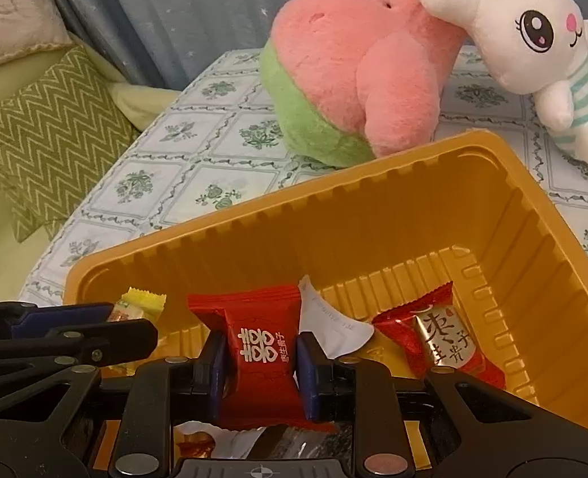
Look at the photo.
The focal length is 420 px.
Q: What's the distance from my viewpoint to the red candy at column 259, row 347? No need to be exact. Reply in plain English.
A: Maybe 12cm.
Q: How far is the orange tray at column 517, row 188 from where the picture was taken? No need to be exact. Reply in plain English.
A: Depth: 19cm.
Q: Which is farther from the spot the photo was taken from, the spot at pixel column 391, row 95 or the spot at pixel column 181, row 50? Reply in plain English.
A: The spot at pixel column 181, row 50 is farther.
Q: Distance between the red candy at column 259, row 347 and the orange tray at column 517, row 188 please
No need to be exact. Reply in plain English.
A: About 15cm apart.
